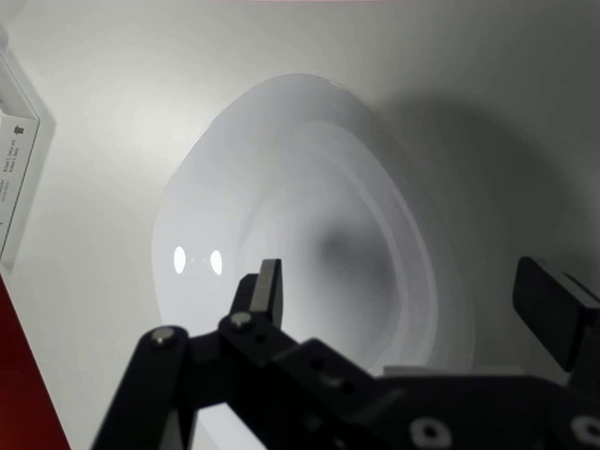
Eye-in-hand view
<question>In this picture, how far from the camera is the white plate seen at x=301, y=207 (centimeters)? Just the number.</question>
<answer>26</answer>
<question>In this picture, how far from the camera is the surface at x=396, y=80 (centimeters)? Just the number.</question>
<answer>23</answer>
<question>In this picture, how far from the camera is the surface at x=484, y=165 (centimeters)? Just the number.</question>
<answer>21</answer>
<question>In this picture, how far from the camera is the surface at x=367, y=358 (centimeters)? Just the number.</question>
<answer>24</answer>
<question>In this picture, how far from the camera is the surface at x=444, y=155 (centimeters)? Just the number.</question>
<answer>22</answer>
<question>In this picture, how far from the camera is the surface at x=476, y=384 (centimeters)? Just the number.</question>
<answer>10</answer>
